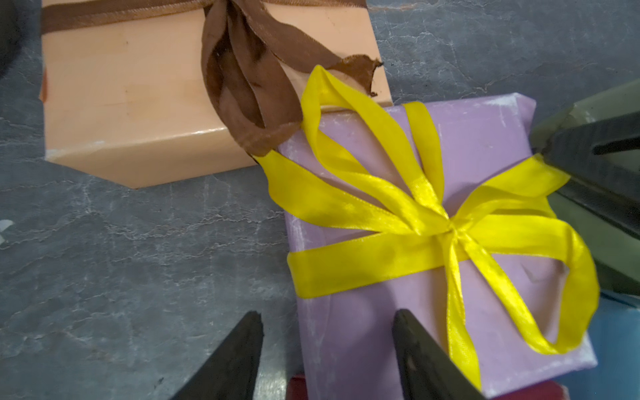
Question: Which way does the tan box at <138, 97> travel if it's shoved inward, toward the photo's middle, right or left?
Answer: right

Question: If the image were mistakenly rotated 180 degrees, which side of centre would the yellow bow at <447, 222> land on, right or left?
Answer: left

